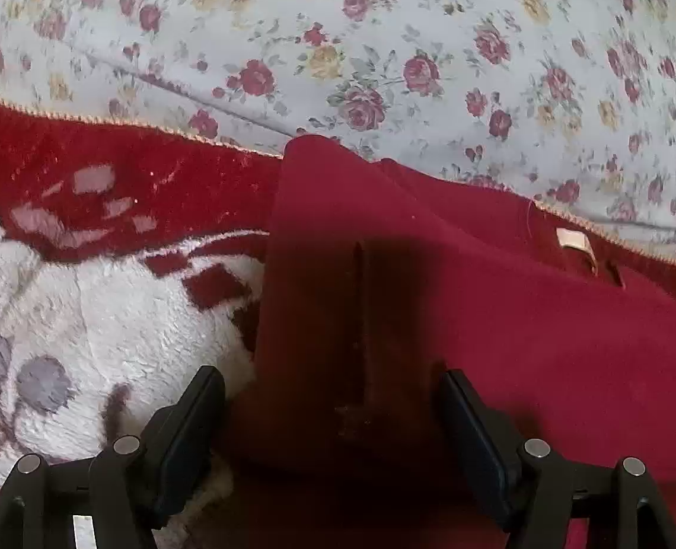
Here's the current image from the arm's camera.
Report the depth value at point (138, 50). Give it in m. 0.195
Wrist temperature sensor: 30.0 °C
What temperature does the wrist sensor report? 30.0 °C
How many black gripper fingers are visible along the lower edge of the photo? Two black gripper fingers are visible.
If you measured from the camera, would point (102, 60) or the white fleece blanket seen at (38, 313) be closer? white fleece blanket seen at (38, 313)
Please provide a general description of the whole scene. A dark red piece of fabric, which appears to be a folded garment, lies on a plush red and white textile. Behind it is a pale fabric printed with pink, red and yellow flowers. The black fingers of a gripper extend into view from the bottom of the photo.
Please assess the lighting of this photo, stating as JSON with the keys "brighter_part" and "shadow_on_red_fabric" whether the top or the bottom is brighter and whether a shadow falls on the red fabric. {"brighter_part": "top", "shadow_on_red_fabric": true}
